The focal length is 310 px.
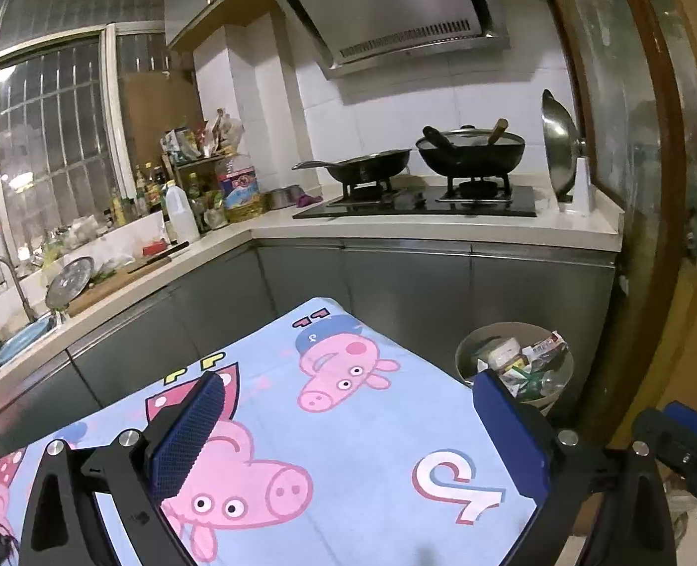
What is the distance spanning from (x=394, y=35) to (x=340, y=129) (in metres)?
0.54

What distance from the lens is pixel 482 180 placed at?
871 millimetres

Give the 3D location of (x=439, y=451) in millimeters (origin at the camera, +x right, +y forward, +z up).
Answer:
(111, 317, -204)

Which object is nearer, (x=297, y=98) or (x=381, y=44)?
(x=381, y=44)

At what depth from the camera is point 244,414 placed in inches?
16.33

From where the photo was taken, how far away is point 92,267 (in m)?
0.83

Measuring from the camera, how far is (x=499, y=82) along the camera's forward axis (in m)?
0.83

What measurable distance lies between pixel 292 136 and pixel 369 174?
23.80 inches

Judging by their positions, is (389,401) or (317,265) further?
(317,265)

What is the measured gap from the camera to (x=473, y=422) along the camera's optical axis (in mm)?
340

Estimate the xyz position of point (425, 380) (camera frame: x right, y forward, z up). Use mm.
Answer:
(113, 422, -142)

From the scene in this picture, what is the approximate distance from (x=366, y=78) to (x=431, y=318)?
101.7cm

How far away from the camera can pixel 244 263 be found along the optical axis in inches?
41.77

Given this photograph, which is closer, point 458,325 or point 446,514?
point 446,514

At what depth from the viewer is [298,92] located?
126.2 centimetres

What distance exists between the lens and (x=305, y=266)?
999 mm

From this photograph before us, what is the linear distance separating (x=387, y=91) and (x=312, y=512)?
1.34 m
